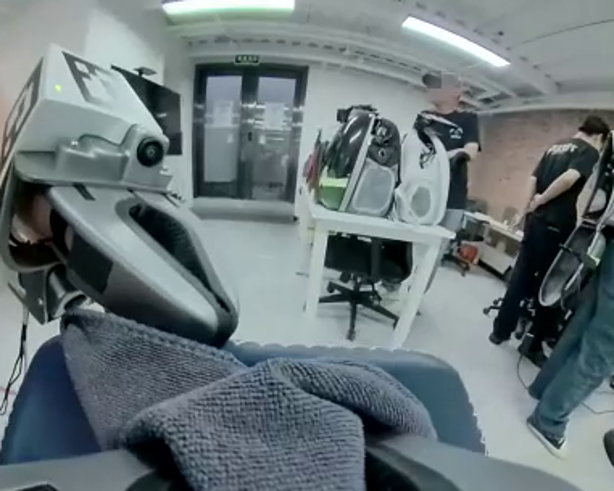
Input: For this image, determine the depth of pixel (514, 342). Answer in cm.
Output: 160.9 centimeters
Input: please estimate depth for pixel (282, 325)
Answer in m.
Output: 1.570 meters
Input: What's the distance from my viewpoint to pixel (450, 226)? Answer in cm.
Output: 168.8 centimeters
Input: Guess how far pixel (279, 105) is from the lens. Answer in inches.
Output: 164.8 inches
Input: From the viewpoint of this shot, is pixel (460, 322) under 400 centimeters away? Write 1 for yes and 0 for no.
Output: 1
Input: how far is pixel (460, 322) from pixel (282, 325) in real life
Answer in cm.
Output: 151.0 centimeters
